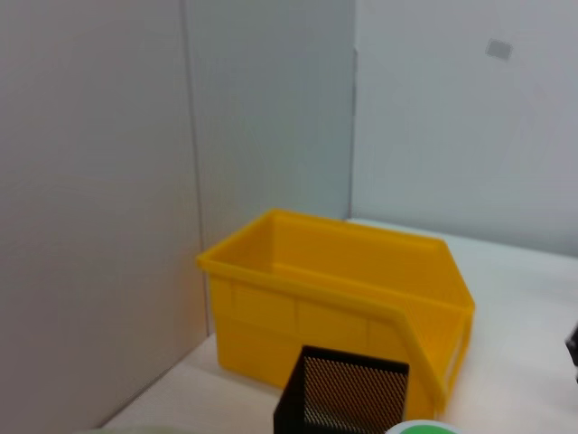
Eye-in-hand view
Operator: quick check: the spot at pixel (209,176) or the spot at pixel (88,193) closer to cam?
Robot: The spot at pixel (88,193) sits closer.
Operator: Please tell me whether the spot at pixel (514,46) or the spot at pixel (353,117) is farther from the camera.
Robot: the spot at pixel (353,117)
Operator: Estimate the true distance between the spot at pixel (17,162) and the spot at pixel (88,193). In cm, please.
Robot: Close to 6.2 centimetres.
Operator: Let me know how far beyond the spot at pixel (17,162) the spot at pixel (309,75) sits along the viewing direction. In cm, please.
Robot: That's about 34.2 centimetres.
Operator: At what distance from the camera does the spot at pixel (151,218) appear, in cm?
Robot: Somewhere near 47.1 centimetres.
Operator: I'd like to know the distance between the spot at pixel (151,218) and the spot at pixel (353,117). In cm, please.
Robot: That's roughly 46.8 centimetres.
